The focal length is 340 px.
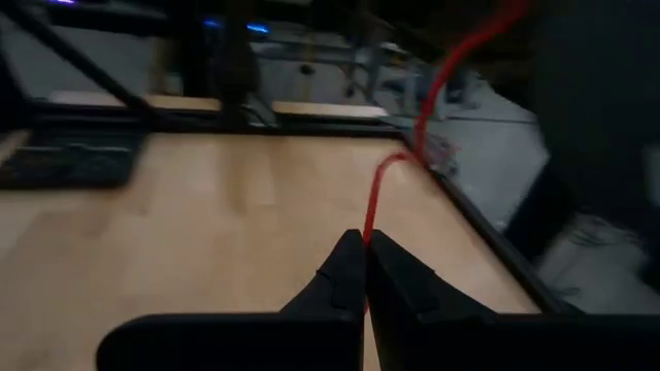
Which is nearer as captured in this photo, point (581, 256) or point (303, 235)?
point (303, 235)

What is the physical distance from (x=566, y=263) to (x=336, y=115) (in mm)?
1625

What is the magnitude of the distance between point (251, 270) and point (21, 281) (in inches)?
8.97

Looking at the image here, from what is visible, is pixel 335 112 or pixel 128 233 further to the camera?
pixel 335 112

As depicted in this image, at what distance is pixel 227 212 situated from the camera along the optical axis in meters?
0.472

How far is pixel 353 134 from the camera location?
0.737 metres

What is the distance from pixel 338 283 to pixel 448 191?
1.837ft

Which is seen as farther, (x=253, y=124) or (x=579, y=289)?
(x=579, y=289)

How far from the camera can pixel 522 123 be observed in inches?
136.85

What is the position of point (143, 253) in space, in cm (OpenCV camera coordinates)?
(-22.2, 7.8, 39.0)

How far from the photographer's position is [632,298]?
1.575 metres

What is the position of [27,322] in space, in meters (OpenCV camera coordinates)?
(-0.282, 0.125, 0.306)

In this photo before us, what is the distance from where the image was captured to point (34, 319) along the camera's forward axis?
309 mm

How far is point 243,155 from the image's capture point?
606 mm

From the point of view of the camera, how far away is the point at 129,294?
0.344 meters

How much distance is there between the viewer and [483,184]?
2.308 metres

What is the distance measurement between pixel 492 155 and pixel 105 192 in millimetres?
2797

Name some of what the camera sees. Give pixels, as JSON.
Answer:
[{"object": "cord", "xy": [373, 201]}, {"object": "single strand", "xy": [368, 232]}]
